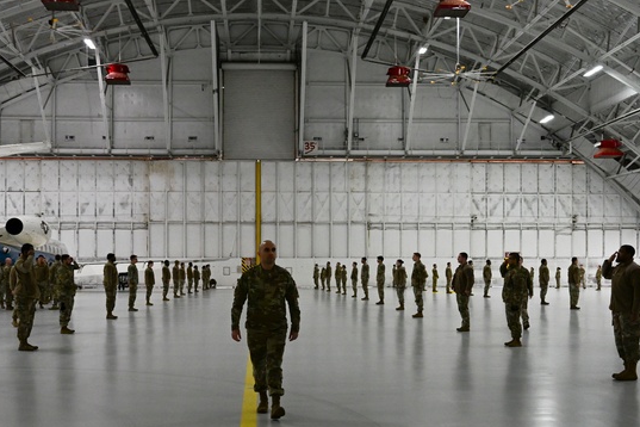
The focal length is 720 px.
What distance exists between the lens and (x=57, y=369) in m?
8.71

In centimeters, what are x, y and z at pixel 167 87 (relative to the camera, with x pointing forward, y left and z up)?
(3954, 845, 693)

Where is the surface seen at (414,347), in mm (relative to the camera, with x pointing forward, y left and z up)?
(11423, -1456, -2105)

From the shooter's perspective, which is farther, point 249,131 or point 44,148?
point 249,131

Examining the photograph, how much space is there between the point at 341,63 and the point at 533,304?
66.2 ft

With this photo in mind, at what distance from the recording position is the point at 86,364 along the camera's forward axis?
9.13 m

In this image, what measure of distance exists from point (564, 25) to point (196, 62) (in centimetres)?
1901

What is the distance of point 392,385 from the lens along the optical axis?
7705 millimetres

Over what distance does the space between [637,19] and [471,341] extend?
809 inches

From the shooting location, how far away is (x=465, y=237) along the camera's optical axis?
42.8m

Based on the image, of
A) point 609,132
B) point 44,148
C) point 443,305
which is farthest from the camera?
point 609,132

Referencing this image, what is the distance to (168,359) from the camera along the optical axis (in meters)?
9.72

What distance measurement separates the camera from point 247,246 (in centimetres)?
4122

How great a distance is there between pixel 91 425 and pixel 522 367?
5.68m

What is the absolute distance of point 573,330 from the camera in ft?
48.5

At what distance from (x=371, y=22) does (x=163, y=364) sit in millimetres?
31419

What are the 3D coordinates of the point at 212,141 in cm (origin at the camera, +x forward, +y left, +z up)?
(4081, 613, 408)

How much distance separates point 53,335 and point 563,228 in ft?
117

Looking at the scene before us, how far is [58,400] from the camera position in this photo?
6650 mm

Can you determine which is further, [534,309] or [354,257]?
[354,257]

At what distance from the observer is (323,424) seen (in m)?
5.81

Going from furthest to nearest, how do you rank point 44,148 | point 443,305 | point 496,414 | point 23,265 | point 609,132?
point 609,132 > point 443,305 > point 44,148 > point 23,265 > point 496,414

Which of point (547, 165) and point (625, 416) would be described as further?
point (547, 165)
